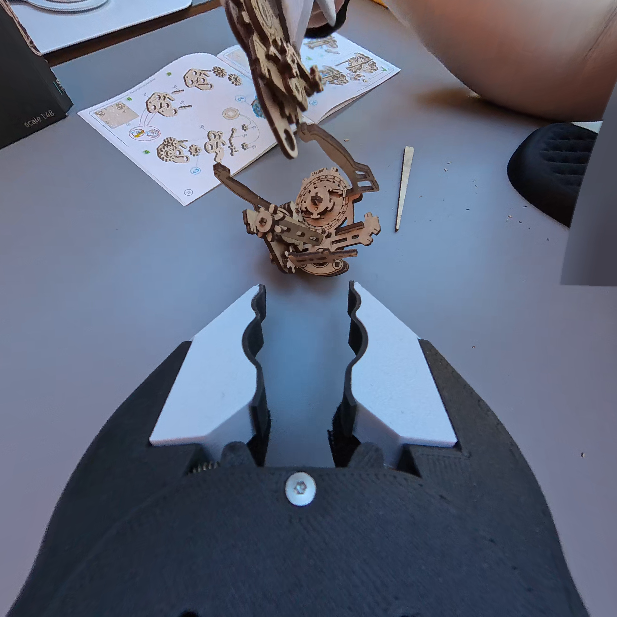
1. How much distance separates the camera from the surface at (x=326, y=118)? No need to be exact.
26 centimeters
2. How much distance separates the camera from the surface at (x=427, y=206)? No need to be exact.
22 centimeters
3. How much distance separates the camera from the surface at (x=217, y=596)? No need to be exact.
4 centimeters
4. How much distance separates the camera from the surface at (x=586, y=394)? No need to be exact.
17 centimeters
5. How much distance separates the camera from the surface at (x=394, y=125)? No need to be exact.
26 centimeters
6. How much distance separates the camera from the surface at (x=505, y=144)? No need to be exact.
27 centimeters
